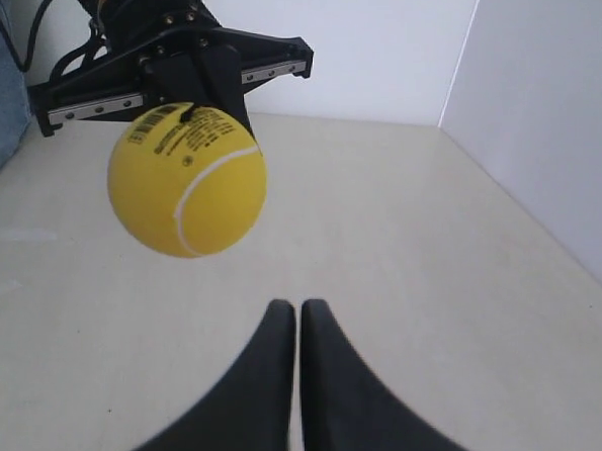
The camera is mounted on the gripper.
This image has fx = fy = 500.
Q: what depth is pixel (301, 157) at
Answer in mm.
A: 764 millimetres
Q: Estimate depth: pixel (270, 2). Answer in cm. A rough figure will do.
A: 81 centimetres
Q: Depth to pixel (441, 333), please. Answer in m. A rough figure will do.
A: 0.47 metres
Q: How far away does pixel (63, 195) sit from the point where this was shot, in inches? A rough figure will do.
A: 23 inches
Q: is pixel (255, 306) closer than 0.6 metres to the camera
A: yes
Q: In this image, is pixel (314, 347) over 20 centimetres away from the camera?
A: no
